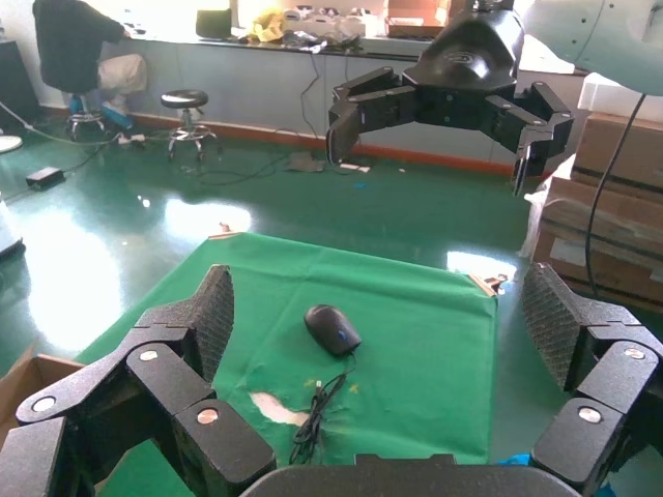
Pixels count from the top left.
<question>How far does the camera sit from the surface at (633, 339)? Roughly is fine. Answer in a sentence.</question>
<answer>The camera is separated from the surface at (633, 339) by 110 millimeters.</answer>
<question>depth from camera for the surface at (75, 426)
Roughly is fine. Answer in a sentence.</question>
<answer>Judging by eye, the surface at (75, 426) is 92 millimeters from the camera.</answer>
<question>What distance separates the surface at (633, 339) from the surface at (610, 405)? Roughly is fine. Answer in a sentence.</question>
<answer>The distance from the surface at (633, 339) to the surface at (610, 405) is 33 millimeters.</answer>
